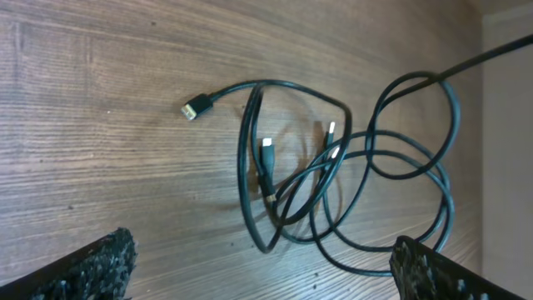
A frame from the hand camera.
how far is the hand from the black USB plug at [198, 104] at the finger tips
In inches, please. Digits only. 6.3
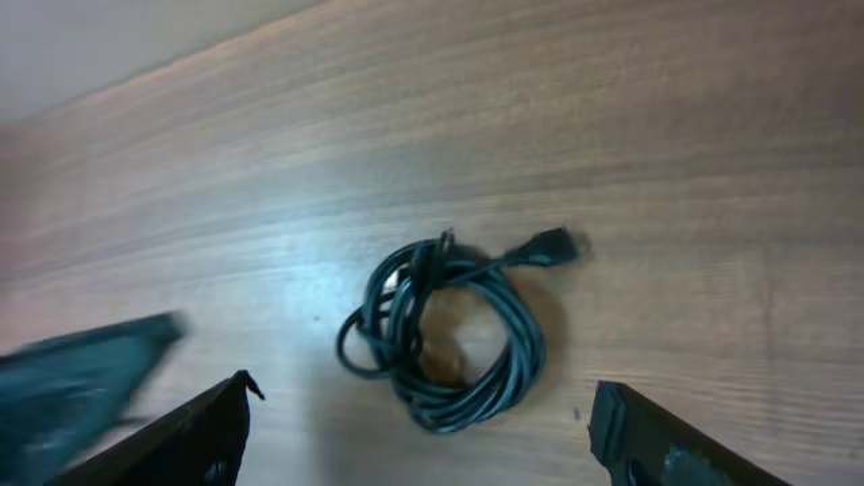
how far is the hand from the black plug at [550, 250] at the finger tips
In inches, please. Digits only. 7.7
